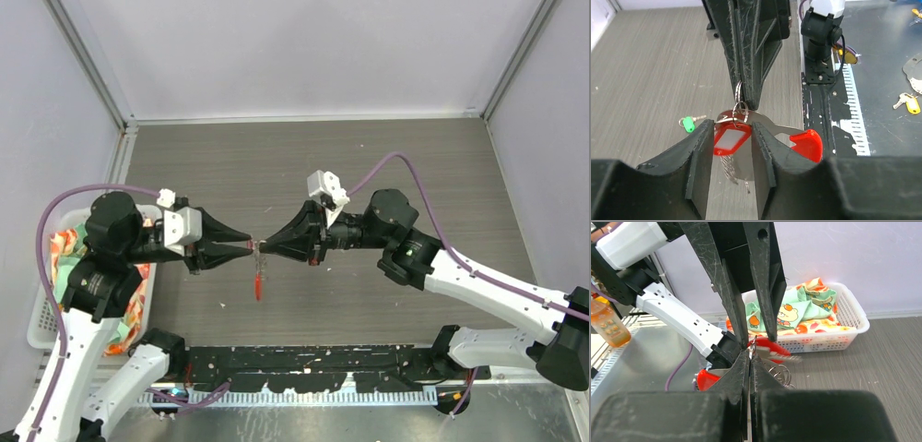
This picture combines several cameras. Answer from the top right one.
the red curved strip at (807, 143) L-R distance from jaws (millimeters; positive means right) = 57
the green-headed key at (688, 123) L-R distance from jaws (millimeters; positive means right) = -111
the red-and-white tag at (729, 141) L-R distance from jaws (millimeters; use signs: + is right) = -2
